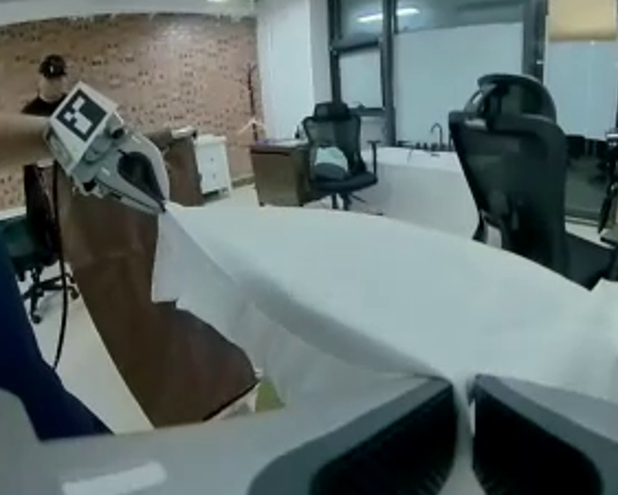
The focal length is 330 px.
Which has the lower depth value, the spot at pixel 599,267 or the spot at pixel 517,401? The spot at pixel 517,401
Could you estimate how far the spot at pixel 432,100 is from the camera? 3.04 metres
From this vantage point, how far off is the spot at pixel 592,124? 1.83 metres
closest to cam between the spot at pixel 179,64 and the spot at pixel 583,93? The spot at pixel 583,93
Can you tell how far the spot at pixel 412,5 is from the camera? 2.84 metres
